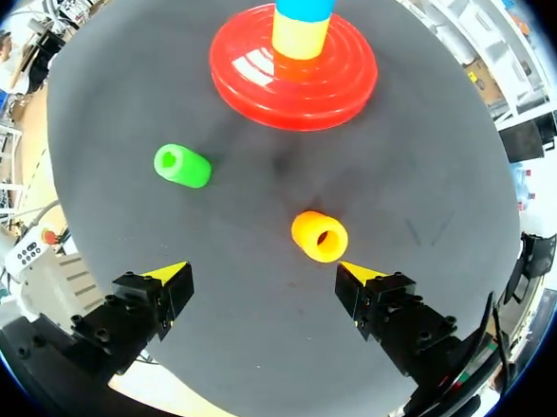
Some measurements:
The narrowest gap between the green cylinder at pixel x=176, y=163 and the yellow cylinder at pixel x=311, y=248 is 7.4 cm.
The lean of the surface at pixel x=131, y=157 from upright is 90 degrees.
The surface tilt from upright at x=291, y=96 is 86 degrees.
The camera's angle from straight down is 2 degrees.
